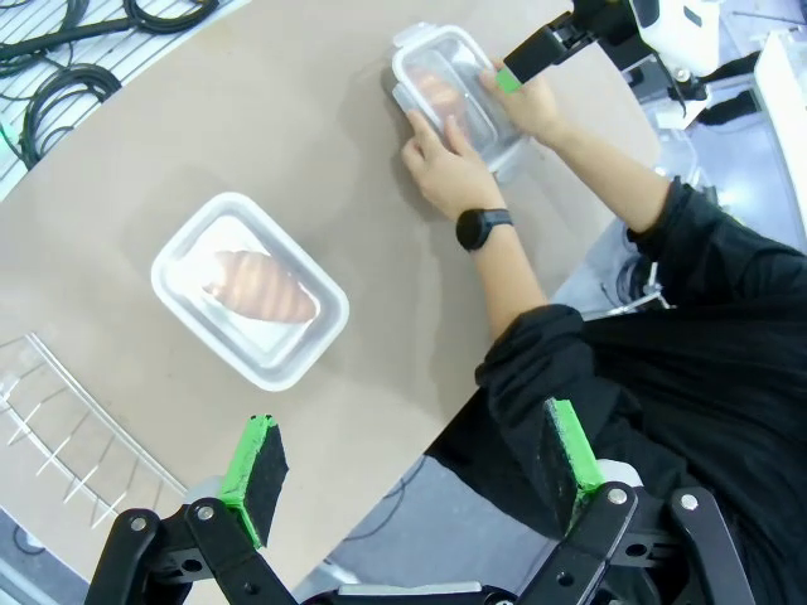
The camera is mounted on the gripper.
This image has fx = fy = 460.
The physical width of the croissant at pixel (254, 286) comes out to 2.6 in.
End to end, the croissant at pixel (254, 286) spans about 4.1 in.
